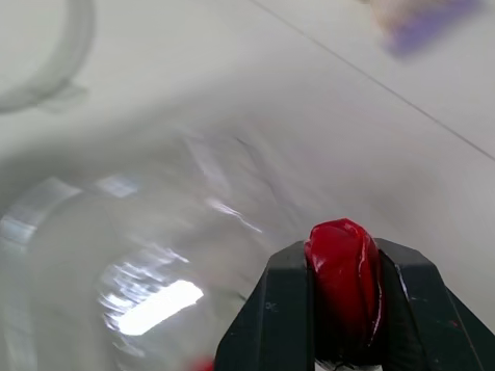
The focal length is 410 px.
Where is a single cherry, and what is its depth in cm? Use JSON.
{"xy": [342, 288], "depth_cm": 7.5}
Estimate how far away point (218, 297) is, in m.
0.256
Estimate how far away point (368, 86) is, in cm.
34.8
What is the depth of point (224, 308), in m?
0.252
